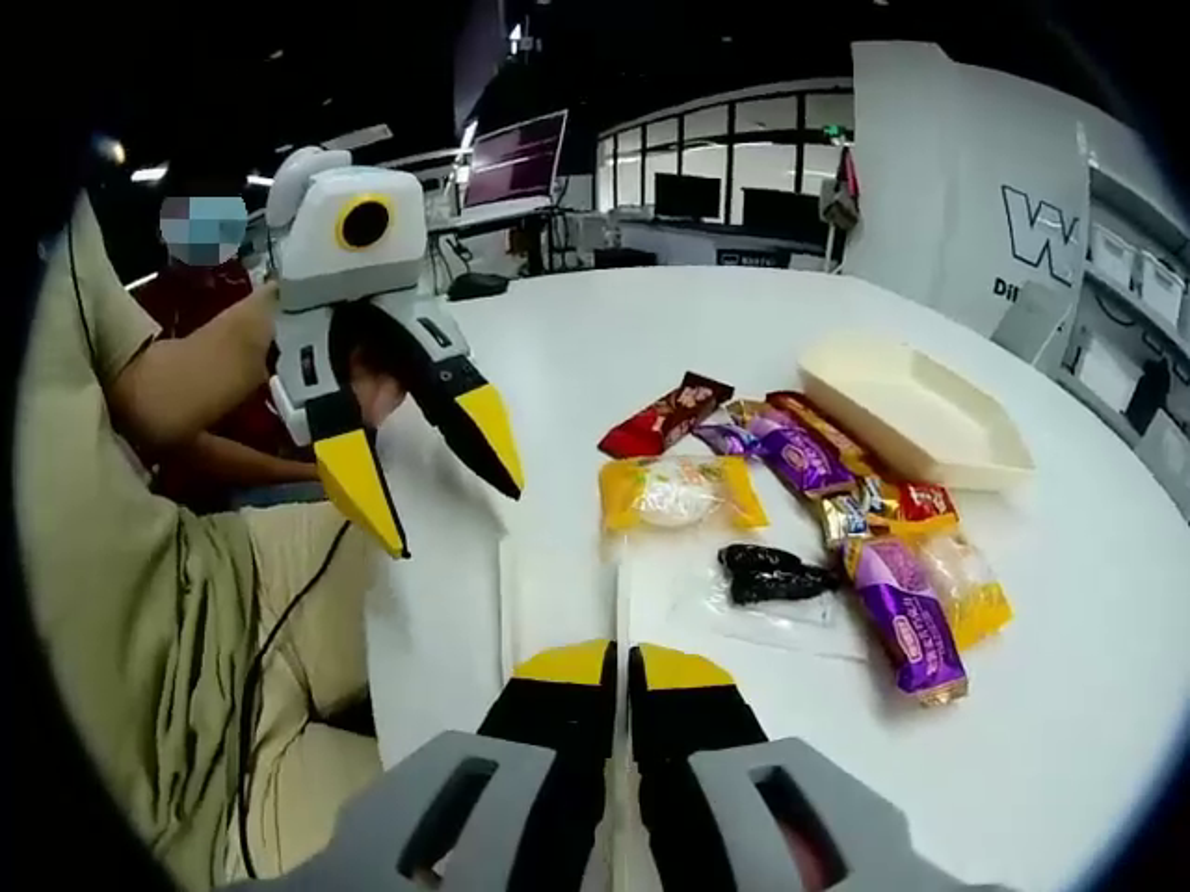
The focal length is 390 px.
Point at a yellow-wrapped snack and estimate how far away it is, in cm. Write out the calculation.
Location: (672, 491)
Edge pixels: (601, 494), (754, 490)
Apparent size = √((754 − 601)² + (494 − 490)²) = 153 px
Real size ≈ 6.9 cm
Depth = focal length × real size ÷ apparent size = 390 × 6.9 ÷ 153 = 17.6 cm
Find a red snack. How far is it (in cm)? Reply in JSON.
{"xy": [666, 419], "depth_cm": 21.8}
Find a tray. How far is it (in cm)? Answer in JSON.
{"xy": [939, 432], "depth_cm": 23.1}
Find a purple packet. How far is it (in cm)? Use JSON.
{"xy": [800, 459], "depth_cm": 18.4}
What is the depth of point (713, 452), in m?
0.21
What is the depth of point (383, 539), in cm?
10.9
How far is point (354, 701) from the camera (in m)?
0.23
